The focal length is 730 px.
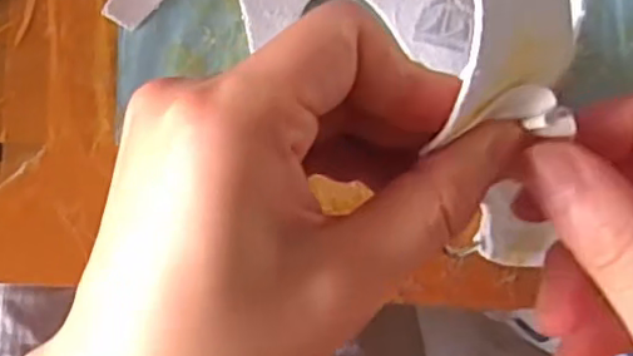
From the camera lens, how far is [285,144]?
0.498 ft

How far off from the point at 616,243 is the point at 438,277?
0.10 metres

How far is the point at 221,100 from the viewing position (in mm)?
149

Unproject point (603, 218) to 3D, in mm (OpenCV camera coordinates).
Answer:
(60, 8, 180)

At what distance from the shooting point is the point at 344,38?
0.16 metres

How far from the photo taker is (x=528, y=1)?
17.1 cm

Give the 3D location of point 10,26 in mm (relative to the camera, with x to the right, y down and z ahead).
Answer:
(-116, -58, 258)

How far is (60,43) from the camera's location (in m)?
0.26

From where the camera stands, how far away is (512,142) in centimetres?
18.3

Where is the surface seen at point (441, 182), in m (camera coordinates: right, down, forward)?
(0.026, 0.001, 0.173)

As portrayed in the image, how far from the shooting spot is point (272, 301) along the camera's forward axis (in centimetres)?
15.9

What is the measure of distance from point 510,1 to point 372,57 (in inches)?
1.20

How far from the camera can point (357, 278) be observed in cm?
16.7

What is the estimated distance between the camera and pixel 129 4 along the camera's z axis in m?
0.27
